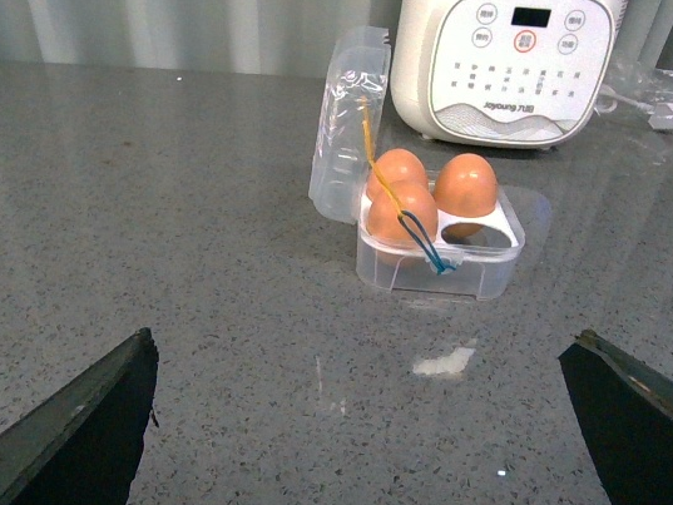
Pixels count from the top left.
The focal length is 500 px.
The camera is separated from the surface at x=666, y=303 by 31.8 centimeters.
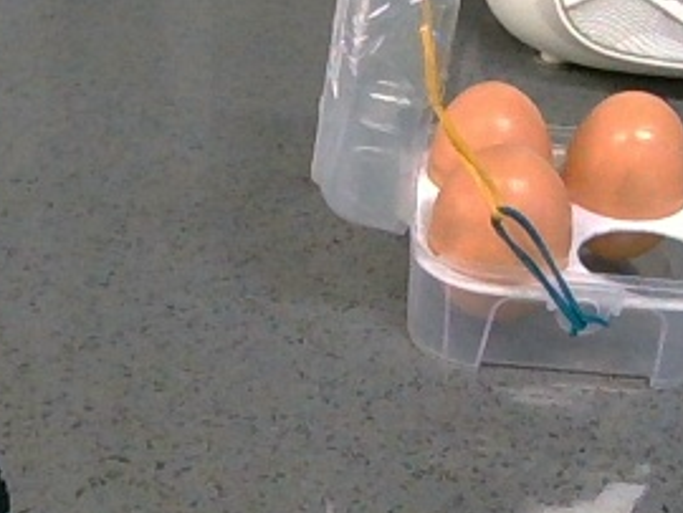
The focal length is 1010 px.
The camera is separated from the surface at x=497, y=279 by 28.5 centimeters.
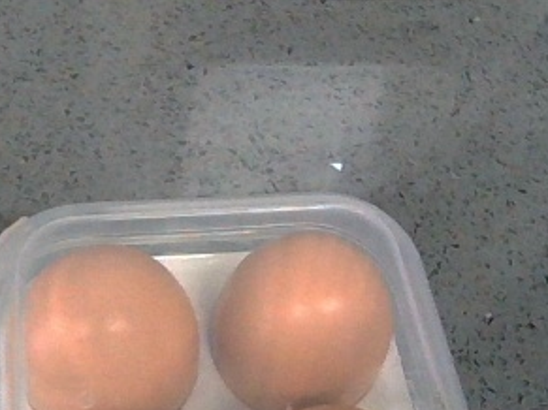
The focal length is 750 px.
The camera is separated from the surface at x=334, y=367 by 15.3 centimeters.
